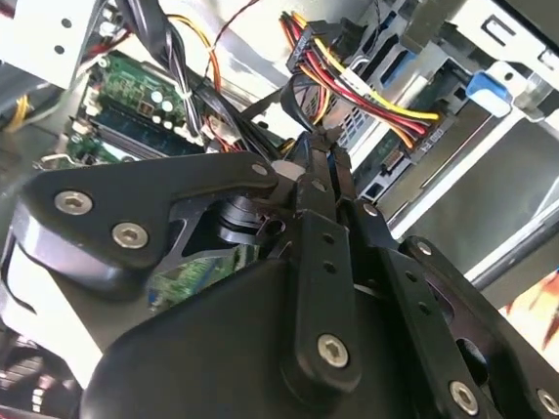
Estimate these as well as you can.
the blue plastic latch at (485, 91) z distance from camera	14 centimeters
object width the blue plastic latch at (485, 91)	1 centimeter
